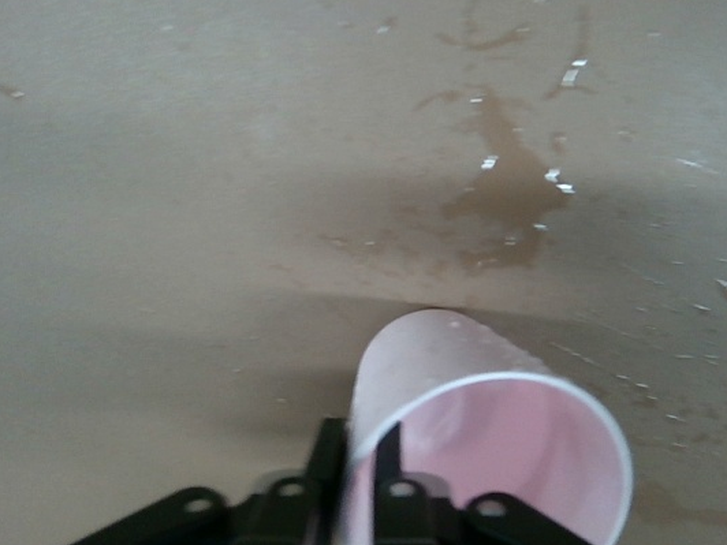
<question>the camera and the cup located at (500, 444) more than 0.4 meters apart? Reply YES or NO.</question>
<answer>NO</answer>
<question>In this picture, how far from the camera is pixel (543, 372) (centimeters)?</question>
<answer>15.5 centimeters</answer>
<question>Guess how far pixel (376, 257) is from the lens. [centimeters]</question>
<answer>20.7 centimeters</answer>
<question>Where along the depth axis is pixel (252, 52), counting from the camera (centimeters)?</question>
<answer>19.1 centimeters</answer>
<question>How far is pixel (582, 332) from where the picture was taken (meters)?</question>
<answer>0.211 meters</answer>
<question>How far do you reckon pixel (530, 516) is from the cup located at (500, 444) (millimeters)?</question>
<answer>95 millimeters</answer>
